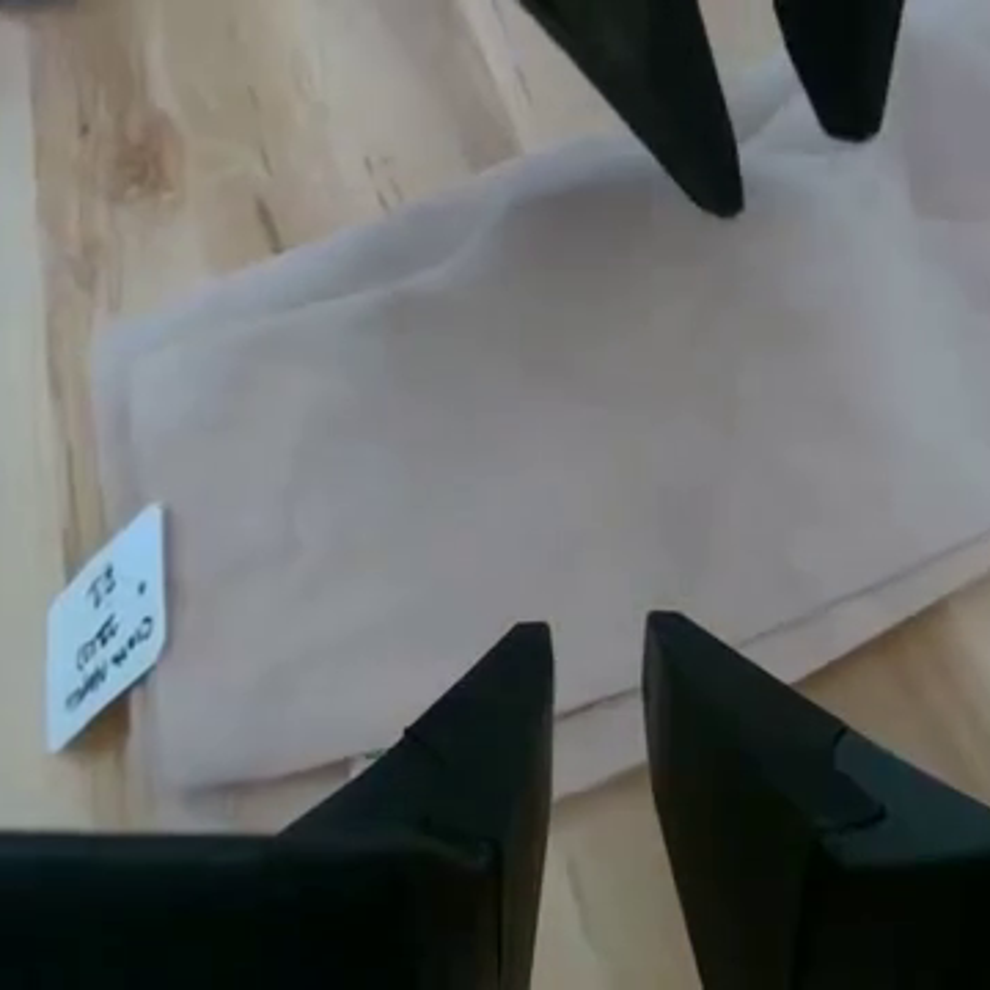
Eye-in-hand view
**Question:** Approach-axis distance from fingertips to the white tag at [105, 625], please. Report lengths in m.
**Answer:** roughly 0.078 meters

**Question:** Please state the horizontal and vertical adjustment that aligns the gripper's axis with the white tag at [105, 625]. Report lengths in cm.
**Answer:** left by 10.4 centimeters, down by 3.7 centimeters

